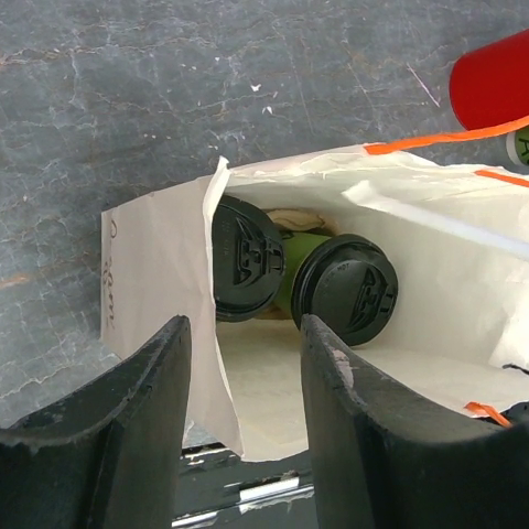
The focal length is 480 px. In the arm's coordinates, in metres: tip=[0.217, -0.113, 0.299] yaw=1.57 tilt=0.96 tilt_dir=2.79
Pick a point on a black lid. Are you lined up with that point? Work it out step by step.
Black lid: pixel (347, 280)
Spot straight below the gripper: (105, 290)
Gap right in the picture: about 0.159 m
Gap up in the picture: about 0.007 m
Picture right, in the arm's axes = (cos(yaw), sin(yaw)) = (cos(1.57), sin(1.57)) = (0.001, 1.000)
Picture up, in the arm's axes = (-sin(yaw), cos(yaw)) = (-1.000, 0.001)
Move = gap right * picture right + gap up * picture up = 0.159 * (0.001, 1.000) + 0.007 * (-1.000, 0.001) = (-0.007, 0.159) m
Goal = tip + move = (0.217, -0.113) + (-0.007, 0.159) = (0.210, 0.046) m
Distance to move = sqrt((-0.007)^2 + 0.159^2) = 0.159 m
Lined up (within 0.02 m)? 0.159 >= 0.02, so no
